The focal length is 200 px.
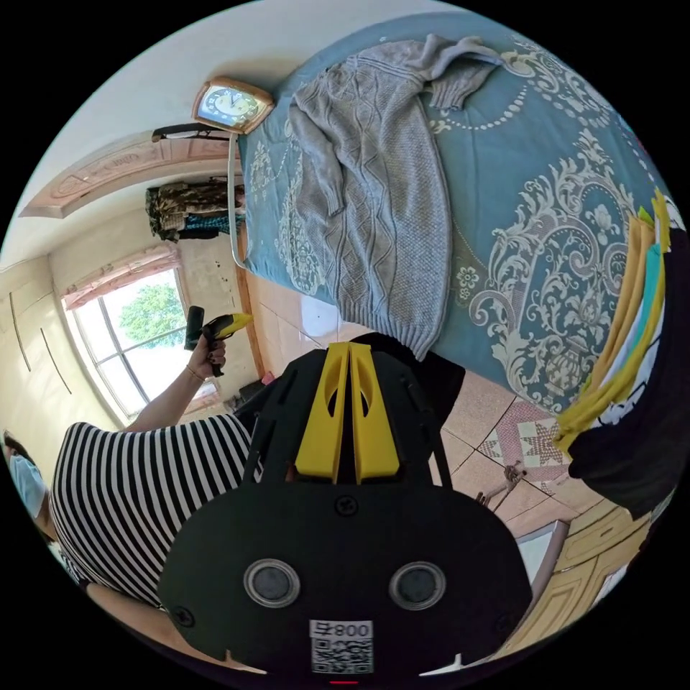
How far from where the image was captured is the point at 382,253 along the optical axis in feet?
1.300

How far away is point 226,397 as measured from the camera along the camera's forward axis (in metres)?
3.384

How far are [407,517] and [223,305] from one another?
3.258 m

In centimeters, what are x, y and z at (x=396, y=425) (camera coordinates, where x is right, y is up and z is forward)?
(1.9, -2.8, 7.2)

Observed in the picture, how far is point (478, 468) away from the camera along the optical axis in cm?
97.1

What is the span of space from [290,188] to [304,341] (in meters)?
1.505

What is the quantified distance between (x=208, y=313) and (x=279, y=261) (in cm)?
252.3

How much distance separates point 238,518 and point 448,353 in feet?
1.346

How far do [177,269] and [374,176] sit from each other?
2.860 m

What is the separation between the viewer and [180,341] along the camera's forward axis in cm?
252.5

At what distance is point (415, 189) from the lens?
0.939ft

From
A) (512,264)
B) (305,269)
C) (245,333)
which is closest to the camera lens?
(512,264)

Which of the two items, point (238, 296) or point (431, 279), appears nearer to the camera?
point (431, 279)

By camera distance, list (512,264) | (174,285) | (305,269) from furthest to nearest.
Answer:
(174,285), (305,269), (512,264)

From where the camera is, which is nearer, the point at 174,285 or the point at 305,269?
the point at 305,269

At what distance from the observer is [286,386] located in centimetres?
8.7

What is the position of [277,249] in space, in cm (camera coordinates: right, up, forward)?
(-28.0, 41.2, 72.9)

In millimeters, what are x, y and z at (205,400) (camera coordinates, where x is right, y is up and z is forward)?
(-2456, -861, 2952)

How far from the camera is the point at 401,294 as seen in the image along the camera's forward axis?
1.296 feet

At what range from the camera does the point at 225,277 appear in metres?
2.437

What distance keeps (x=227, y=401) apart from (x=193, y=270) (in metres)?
2.413

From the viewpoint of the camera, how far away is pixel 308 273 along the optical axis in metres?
0.621

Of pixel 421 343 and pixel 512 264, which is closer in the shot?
pixel 512 264
